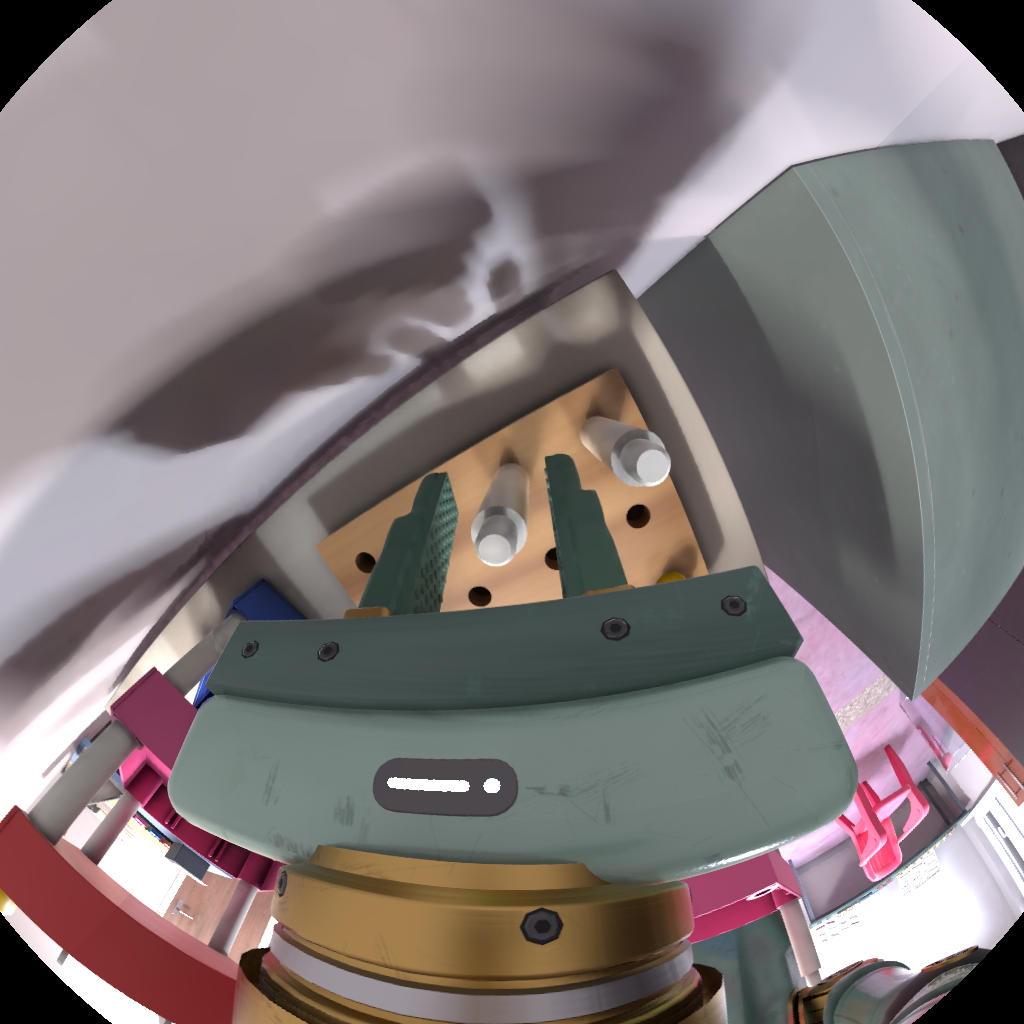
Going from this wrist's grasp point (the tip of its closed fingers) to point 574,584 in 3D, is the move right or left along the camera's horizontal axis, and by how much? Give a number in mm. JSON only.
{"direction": "right", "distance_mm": 19}

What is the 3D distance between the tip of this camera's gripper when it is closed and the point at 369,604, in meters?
0.076

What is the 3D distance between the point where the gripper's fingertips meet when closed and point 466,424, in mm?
77

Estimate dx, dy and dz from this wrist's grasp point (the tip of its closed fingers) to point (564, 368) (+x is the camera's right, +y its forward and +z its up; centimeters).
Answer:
(3.4, 5.1, 6.8)

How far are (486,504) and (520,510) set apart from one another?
0.011 metres

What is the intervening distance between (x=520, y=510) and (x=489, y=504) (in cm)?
1.0

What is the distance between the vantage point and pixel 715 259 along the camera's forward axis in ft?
0.963

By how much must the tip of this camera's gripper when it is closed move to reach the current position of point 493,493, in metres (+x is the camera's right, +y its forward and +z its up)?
(-0.002, -0.012, -0.004)

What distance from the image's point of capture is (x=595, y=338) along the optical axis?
7.79 inches

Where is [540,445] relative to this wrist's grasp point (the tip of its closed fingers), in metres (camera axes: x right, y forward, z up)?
(0.019, 0.043, 0.023)

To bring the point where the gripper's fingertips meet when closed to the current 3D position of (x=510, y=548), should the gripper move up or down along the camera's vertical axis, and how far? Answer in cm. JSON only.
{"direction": "down", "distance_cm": 2.1}

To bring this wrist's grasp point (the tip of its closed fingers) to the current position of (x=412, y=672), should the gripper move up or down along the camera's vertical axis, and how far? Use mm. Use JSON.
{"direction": "down", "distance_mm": 36}

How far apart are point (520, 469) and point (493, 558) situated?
0.279 feet

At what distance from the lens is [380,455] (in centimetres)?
22.3

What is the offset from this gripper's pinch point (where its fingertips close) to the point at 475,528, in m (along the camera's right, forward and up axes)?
(-0.007, -0.028, -0.016)

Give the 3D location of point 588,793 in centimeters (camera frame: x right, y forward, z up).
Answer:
(0.9, 3.7, -3.3)

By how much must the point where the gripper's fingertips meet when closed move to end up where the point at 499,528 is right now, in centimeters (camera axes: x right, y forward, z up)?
(0.1, -4.1, -1.5)

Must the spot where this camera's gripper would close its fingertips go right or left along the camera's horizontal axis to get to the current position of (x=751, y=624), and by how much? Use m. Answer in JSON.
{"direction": "right", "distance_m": 0.043}

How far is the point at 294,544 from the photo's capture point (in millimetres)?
244

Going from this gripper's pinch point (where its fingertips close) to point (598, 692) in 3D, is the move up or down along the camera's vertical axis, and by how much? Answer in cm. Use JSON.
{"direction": "down", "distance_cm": 3.6}
